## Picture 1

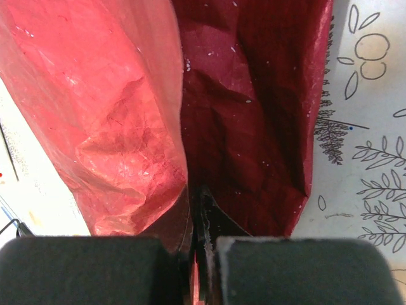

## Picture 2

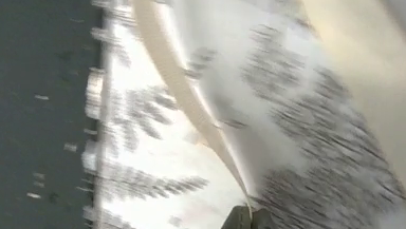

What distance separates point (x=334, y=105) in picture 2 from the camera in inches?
5.6 inches
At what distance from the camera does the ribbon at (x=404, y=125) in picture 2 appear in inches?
5.4 inches
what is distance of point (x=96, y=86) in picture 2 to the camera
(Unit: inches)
6.2 inches
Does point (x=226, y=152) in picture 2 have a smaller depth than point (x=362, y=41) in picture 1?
no
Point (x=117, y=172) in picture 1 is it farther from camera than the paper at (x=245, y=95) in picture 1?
yes
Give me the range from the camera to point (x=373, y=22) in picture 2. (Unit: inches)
5.4 inches
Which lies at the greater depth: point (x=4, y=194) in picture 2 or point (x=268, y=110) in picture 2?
point (x=4, y=194) in picture 2
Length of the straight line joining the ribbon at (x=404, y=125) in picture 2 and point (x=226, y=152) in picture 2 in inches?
2.3 inches
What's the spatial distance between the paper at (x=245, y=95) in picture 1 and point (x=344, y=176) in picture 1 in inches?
1.9 inches
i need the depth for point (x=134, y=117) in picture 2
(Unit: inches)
6.2 inches
